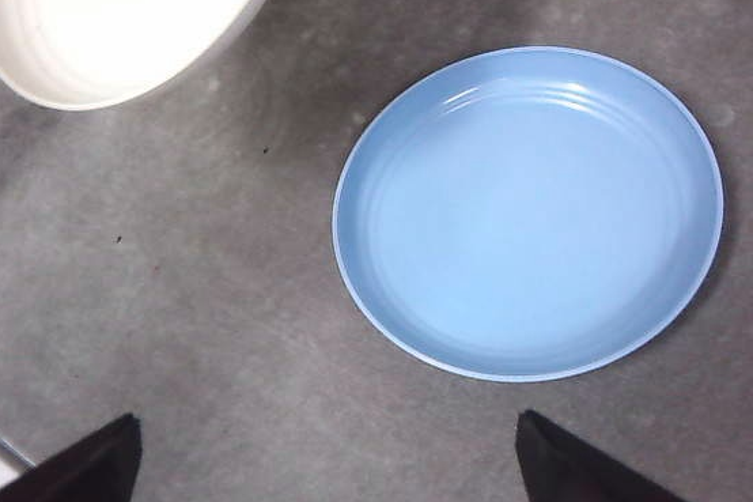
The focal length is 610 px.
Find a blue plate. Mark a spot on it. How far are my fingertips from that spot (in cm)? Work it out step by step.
Where the fingertips would meet: at (333, 432), depth ≈ 12.3 cm
Blue plate: at (528, 208), depth ≈ 34.6 cm
Forward = object depth - fingertip depth = 34.6 - 12.3 = 22.3 cm
Right of the fingertips ≈ 11.1 cm
Down from the fingertips ≈ -7.3 cm
Total distance = √(forward² + right² + down²) = √(22.3² + 11.1² + (-7.3)²) = 26.0 cm
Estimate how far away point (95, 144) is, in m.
0.47
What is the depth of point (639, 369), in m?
0.31
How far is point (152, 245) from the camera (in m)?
0.42
